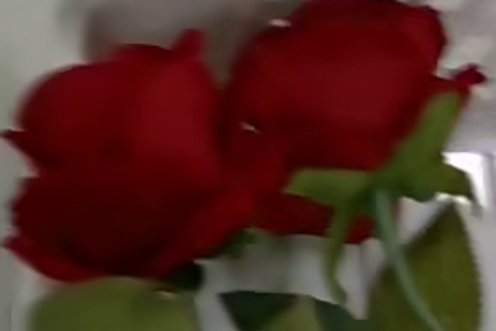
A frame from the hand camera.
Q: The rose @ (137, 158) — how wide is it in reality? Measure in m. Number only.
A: 0.061
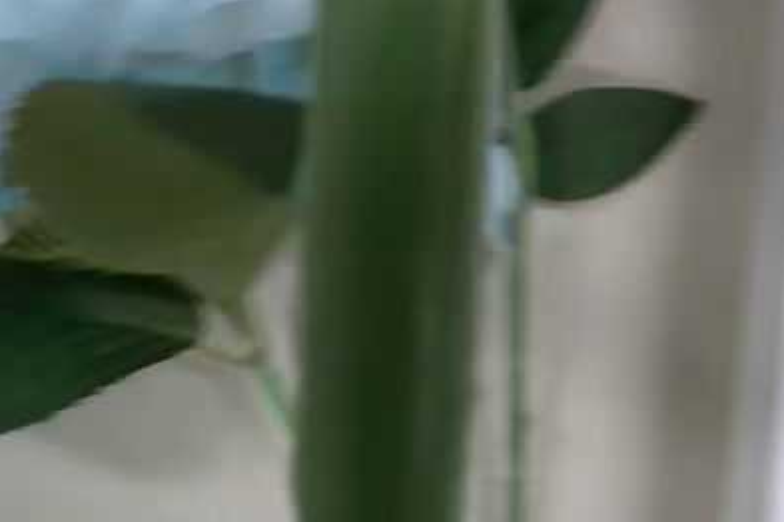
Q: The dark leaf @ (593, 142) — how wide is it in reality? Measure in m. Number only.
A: 0.029
